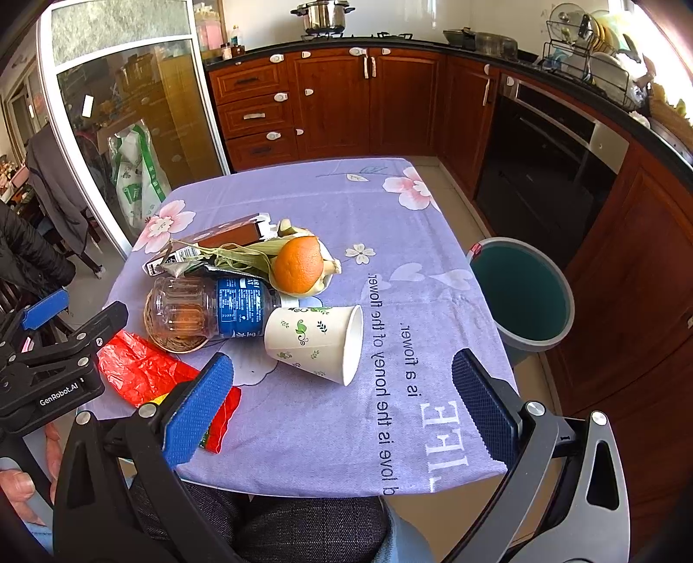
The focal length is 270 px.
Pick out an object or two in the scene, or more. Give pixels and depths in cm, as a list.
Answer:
- full round teal bin [522,295]: 49.2 cm

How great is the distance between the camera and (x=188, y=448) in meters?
0.07

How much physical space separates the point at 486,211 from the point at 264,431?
3.731 ft

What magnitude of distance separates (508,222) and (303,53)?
121.0 cm

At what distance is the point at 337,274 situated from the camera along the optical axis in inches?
13.60

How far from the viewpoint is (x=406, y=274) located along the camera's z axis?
341 mm

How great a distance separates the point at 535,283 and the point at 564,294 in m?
0.08

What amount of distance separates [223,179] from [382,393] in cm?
55.9

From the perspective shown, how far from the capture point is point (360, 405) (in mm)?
238

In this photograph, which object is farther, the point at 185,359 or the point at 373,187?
the point at 373,187

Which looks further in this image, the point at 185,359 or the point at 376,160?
the point at 376,160

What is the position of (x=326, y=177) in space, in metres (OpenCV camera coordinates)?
(-0.032, -0.205, 0.511)

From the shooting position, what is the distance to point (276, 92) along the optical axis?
3.608 feet

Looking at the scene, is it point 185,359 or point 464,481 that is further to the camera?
point 185,359

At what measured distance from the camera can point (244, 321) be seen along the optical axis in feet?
0.82

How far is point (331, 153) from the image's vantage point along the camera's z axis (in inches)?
56.02

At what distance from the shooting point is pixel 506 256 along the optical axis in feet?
1.54

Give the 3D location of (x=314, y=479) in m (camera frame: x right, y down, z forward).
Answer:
(-0.025, 0.178, 0.187)
